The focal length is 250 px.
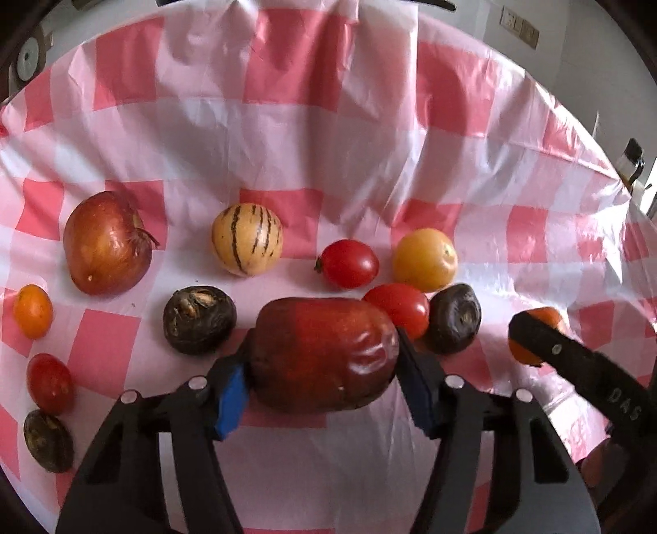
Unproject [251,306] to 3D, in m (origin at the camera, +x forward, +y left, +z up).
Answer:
(0.148, 0.046, -0.022)

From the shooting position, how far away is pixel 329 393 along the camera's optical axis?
8.4cm

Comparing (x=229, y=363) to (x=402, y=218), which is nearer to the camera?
(x=229, y=363)

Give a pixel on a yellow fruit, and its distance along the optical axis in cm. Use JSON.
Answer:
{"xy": [424, 258], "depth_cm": 14.7}

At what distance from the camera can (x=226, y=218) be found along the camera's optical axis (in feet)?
0.434

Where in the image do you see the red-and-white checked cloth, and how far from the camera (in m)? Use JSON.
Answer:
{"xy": [328, 155], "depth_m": 0.137}

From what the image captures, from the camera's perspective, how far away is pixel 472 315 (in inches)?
5.44

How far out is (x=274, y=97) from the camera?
0.106 metres

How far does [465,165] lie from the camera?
14.2 cm

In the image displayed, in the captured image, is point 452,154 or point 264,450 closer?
point 264,450

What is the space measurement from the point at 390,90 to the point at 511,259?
18.1 centimetres

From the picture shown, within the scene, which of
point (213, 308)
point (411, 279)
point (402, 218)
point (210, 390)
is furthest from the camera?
point (402, 218)

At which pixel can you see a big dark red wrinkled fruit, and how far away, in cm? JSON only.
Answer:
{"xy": [324, 353], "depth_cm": 8.5}

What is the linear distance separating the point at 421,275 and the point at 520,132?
0.422ft

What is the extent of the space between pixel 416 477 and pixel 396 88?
0.198 metres

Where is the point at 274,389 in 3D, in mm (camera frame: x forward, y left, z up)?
(85, 20, -44)

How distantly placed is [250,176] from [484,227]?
0.611 feet

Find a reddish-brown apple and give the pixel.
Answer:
(105, 242)

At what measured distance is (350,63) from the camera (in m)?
0.093

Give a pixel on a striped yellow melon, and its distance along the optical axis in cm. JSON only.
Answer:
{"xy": [247, 239], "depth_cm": 13.1}

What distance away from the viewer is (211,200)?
0.504 feet

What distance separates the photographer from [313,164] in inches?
5.64

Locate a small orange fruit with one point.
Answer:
[33, 311]
